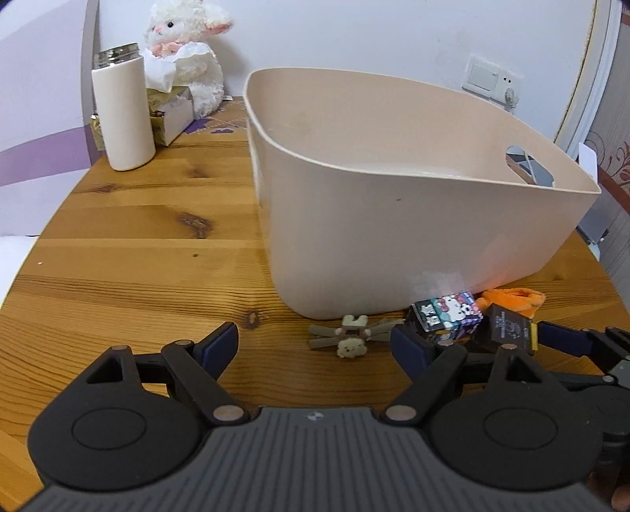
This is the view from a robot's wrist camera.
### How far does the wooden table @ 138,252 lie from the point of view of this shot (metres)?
The depth is 0.213 metres.

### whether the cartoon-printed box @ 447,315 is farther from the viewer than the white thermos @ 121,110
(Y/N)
N

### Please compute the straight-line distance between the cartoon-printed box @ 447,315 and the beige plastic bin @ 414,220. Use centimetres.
About 8.9 centimetres, straight-line.

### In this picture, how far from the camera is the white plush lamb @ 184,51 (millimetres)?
Close to 330 millimetres.

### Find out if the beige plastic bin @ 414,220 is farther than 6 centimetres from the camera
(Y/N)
Y

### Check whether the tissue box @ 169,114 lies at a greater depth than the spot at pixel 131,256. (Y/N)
Y

